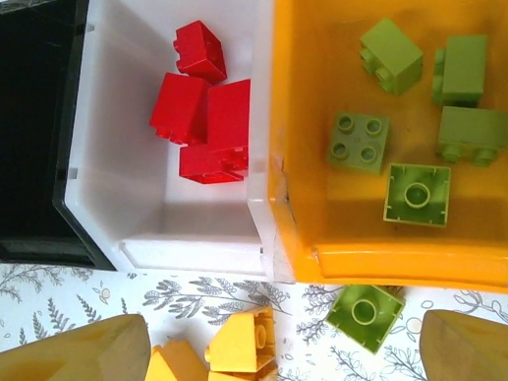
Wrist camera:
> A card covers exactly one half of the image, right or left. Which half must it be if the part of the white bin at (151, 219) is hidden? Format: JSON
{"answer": "left"}
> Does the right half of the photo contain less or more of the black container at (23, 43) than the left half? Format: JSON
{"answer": "less"}
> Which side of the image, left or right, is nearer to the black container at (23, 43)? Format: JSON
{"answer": "left"}
